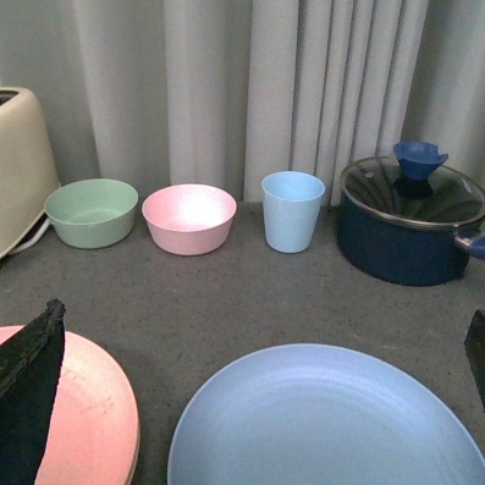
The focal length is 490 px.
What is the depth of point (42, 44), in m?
0.649
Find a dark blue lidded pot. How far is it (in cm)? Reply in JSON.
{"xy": [411, 215], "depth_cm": 51.4}
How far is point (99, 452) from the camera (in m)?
0.357
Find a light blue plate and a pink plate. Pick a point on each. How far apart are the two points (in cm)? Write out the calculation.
Light blue plate: at (331, 435), depth ≈ 37.9 cm
Pink plate: at (93, 411), depth ≈ 38.6 cm
Gap across the image ≈ 18.9 cm
Depth gap = 38.6 − 37.9 = 0.7 cm
Straight-line distance = √(gap across the image² + depth gap²) = √(18.9² + 0.7²) = 18.9 cm
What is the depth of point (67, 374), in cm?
41.1
